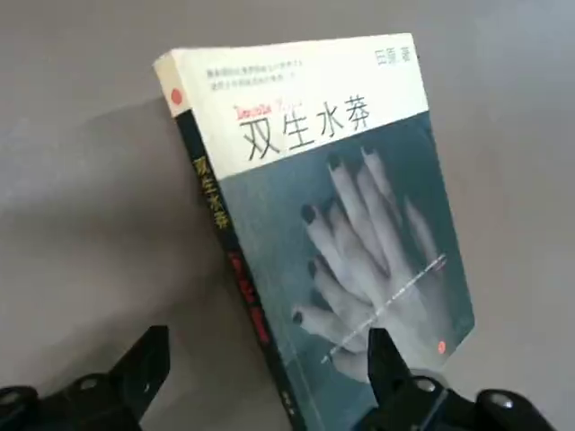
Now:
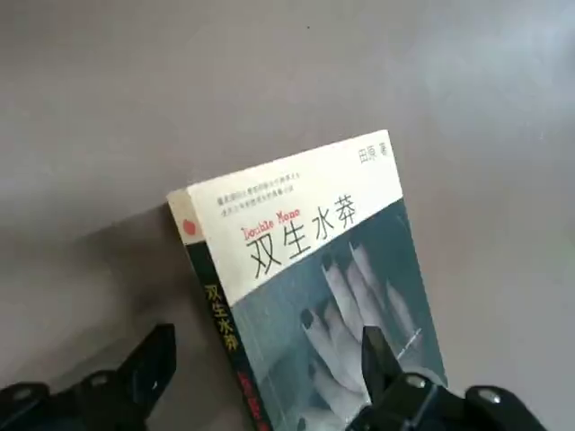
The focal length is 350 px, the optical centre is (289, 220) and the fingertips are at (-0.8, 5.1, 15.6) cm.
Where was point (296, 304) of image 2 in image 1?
[296, 197]
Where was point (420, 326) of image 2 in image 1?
[443, 251]
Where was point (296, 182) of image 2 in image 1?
[298, 70]
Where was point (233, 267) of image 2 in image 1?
[223, 143]
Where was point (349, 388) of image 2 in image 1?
[355, 295]
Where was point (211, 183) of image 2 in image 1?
[199, 52]
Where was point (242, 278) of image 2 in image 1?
[233, 157]
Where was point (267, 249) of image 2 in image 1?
[263, 133]
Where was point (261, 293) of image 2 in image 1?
[256, 176]
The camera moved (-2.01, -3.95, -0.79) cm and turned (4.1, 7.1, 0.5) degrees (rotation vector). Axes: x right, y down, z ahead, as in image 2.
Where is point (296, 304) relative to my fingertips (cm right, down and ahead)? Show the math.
Same point in image 1: (296, 197)
Lens distortion: small
With the camera's turn undone = (296, 197) rotated by (-4.1, -7.1, -0.5) degrees = (252, 222)
Parallax in y = 222 - 304 = -82 px
Pixels from centre = 222 - 220 = 2 px
Depth = (focal length * move down - pixels from centre * move ahead) / parallax = (350 * (-3.95) - 2 * (-0.79)) / (-82) = (-1382.5 - (-1.58)) / (-82) = -1380.92 / (-82) = 16.8 cm
Right of the camera = (x - centre x) * depth / focal length = (296 - 289) * 16.8 / 350 = 0.3 cm
Down from the camera = (y - centre y) * depth / focal length = (304 - 220) * 16.8 / 350 = 4.0 cm
From the fingertips = (right, down, depth) - fingertips = (0.3, 4.0, 16.8) - (-0.8, 5.1, 15.6) = (1.1, -1.1, 1.2) cm
Between the fingers? maybe
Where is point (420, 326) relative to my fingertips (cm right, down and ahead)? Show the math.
Same point in image 1: (443, 251)
Lens distortion: small
With the camera's turn undone = (443, 251) rotated by (-4.1, -7.1, -0.5) degrees = (395, 273)
Parallax in y = 273 - 326 = -53 px
Pixels from centre = 273 - 220 = 53 px
Depth = (focal length * move down - pixels from centre * move ahead) / parallax = (350 * (-3.95) - 53 * (-0.79)) / (-53) = (-1382.5 - (-41.87)) / (-53) = -1340.63 / (-53) = 25.3 cm
Right of the camera = (x - centre x) * depth / focal length = (420 - 289) * 25.3 / 350 = 9.5 cm
Down from the camera = (y - centre y) * depth / focal length = (326 - 220) * 25.3 / 350 = 7.7 cm
From the fingertips = (right, down, depth) - fingertips = (9.5, 7.7, 25.3) - (-0.8, 5.1, 15.6) = (10.3, 2.6, 9.7) cm
Between the fingers? no
